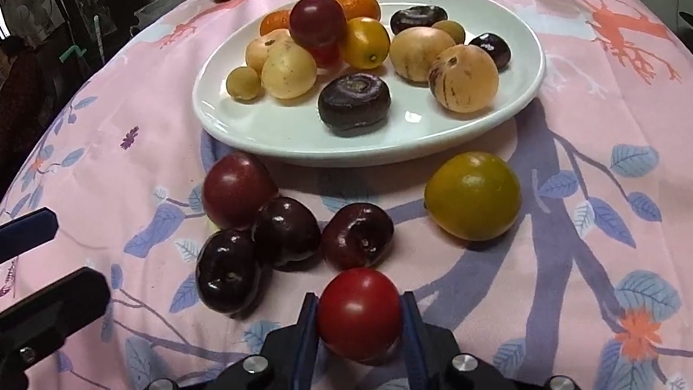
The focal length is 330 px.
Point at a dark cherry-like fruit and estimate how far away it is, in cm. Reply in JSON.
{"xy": [358, 235], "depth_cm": 13.2}
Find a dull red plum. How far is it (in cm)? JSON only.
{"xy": [236, 190], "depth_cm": 14.5}
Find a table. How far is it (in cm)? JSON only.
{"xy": [605, 171], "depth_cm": 15.0}
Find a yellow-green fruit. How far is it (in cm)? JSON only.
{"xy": [472, 196], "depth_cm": 12.6}
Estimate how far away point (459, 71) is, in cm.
16.0
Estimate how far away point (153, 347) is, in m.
0.133
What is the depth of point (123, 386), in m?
0.120
